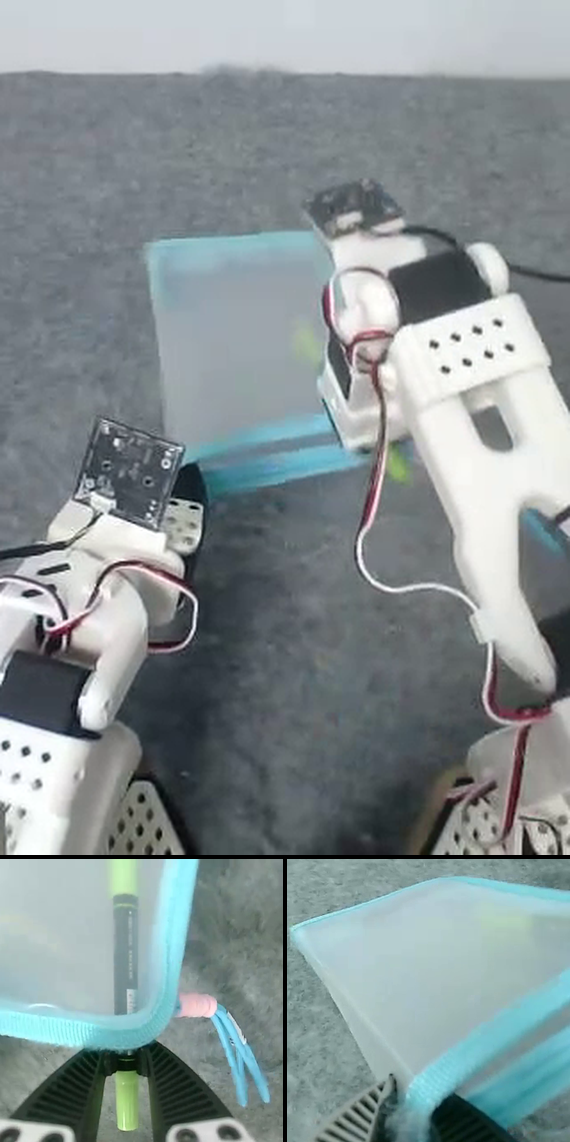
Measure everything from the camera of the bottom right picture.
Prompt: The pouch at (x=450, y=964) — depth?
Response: 21.8 cm

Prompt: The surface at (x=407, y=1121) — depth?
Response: 10.8 cm

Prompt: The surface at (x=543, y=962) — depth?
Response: 21.2 cm

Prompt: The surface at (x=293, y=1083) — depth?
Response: 21.4 cm

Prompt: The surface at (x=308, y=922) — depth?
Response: 30.4 cm

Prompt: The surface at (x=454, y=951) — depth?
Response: 22.6 cm

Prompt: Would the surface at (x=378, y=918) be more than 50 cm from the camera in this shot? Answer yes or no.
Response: No

